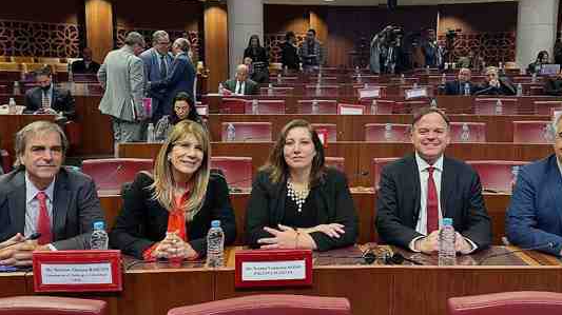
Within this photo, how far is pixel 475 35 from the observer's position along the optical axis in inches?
610

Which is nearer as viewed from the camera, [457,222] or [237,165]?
[457,222]

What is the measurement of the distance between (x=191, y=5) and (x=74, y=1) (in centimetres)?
315

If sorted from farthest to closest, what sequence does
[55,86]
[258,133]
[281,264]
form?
[55,86] → [258,133] → [281,264]

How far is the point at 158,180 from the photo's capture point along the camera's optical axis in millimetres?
2227

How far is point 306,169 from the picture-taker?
2397mm

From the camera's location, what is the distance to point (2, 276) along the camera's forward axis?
1724mm

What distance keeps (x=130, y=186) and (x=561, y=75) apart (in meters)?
6.81

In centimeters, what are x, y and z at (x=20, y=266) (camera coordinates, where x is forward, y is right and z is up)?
(184, -88, -37)

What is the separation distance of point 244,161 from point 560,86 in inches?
217

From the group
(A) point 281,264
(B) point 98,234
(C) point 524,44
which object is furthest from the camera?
(C) point 524,44

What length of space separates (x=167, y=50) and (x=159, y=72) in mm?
256

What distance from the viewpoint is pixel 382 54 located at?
10.8 meters

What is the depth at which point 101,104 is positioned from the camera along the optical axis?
5457mm

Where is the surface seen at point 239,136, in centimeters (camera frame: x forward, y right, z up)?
(480, -37, 19)

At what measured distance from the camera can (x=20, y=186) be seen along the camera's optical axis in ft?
7.27

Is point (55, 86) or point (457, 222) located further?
point (55, 86)

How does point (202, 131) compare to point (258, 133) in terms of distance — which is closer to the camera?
point (202, 131)

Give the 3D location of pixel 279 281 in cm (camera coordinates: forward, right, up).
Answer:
(168, 0, -39)

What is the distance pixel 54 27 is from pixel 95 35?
98cm

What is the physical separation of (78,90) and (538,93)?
6.83m

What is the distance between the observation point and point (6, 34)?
12659mm

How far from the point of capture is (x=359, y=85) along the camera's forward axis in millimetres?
8252
